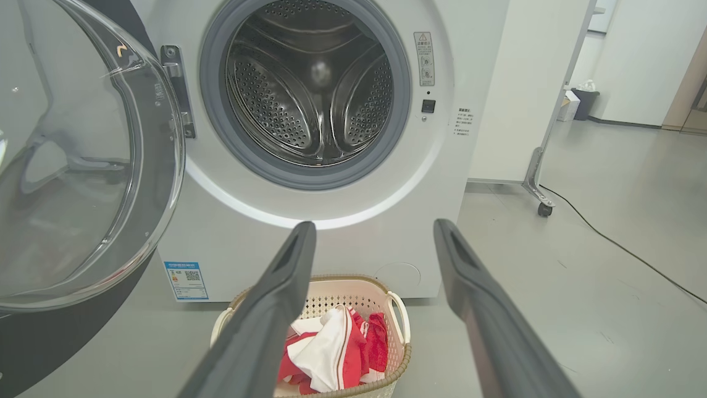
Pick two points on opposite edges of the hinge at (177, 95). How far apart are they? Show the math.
Actual size ≈ 13.3 cm
Endpoints: (169, 45), (185, 137)
Size in the image = √((185 - 169)² + (137 - 45)²) = 93 px
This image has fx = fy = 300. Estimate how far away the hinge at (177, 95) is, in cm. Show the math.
Distance = focal length × actual size / size in the image = 300 × 13.3 / 93 = 42.9 cm
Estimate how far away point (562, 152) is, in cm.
180.9
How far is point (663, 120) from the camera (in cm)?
267.4
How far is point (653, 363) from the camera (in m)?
0.583
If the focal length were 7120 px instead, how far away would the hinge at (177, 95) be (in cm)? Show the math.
Distance = focal length × actual size / size in the image = 7120 × 13.3 / 93 = 1018.2 cm
